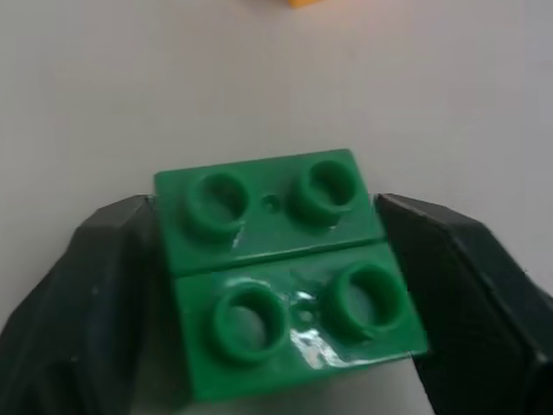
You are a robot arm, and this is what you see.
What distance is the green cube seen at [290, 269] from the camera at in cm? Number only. 8.0
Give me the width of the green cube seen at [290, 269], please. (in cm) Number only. 1.9
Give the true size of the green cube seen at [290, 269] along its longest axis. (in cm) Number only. 3.5
